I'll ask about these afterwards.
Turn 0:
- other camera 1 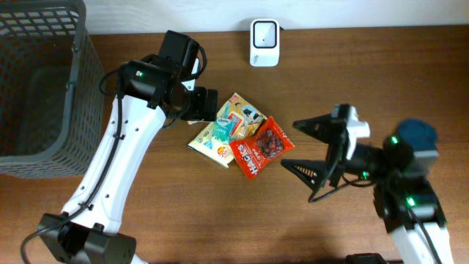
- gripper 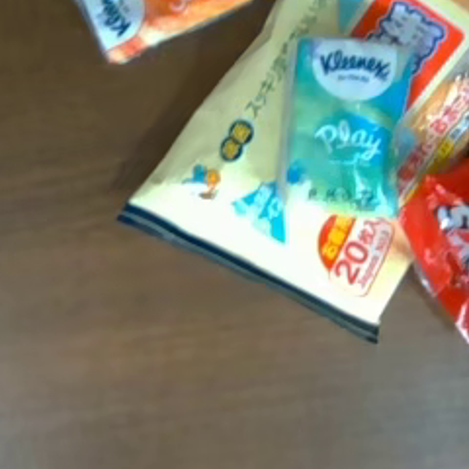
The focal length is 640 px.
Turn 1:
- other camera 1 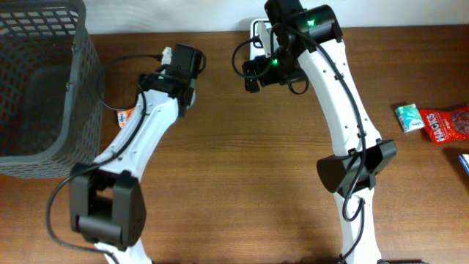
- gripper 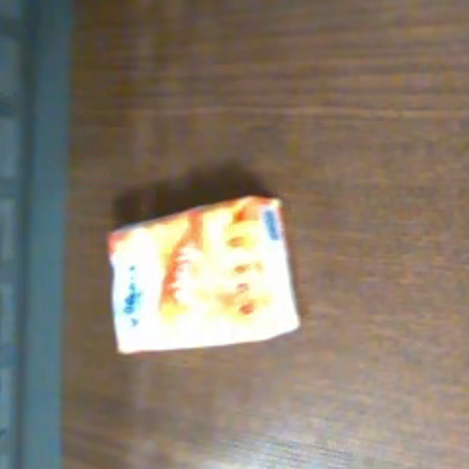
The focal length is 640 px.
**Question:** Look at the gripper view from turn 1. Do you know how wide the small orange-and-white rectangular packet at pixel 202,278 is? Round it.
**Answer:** Roughly 5 cm.

